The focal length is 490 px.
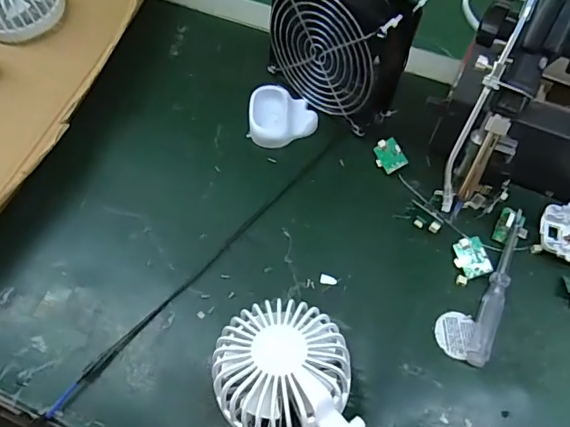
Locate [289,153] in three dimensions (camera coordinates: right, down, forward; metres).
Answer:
(0.004, -0.054, 0.434)

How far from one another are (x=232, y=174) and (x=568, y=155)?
283 mm

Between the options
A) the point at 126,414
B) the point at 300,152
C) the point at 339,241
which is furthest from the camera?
the point at 300,152

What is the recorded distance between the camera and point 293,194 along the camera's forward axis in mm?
414

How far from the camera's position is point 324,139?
441mm

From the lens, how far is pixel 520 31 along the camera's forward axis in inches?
10.42

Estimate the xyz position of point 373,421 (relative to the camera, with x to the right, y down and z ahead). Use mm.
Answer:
(59, 139, 324)

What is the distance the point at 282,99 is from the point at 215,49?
10.9 cm

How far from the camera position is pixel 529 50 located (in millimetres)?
266

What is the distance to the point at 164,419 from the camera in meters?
0.321

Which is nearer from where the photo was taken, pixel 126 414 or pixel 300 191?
pixel 126 414

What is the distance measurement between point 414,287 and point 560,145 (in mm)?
176

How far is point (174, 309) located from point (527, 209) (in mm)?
294

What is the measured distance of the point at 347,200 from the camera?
0.411 meters

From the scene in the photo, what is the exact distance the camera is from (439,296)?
37.0 cm

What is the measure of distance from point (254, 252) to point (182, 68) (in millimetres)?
216

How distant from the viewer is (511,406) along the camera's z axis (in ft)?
1.099

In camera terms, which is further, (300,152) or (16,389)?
(300,152)

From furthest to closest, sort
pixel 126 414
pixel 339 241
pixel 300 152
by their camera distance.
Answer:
pixel 300 152 > pixel 339 241 > pixel 126 414

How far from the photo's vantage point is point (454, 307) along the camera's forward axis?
1.204 ft

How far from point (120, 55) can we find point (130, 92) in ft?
0.165

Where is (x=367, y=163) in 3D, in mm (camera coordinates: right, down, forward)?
(72, -44, 428)
